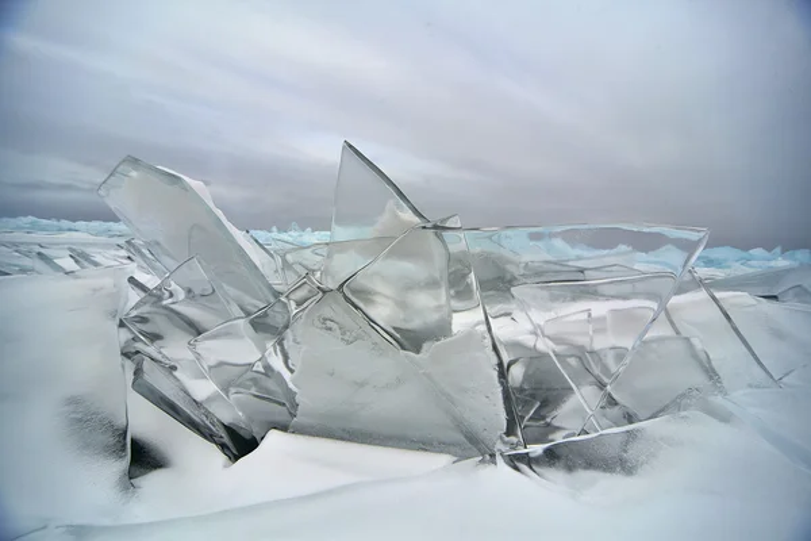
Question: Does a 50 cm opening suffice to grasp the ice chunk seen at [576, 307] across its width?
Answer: nope

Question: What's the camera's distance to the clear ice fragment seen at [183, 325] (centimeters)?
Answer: 178.5 cm

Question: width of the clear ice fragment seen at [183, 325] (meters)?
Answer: 0.341 m

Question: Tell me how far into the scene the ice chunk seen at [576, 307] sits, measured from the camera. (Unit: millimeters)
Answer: 1802 mm

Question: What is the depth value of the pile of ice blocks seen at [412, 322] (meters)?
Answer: 1.617 m

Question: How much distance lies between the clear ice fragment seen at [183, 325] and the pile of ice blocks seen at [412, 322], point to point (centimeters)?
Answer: 80.3 cm

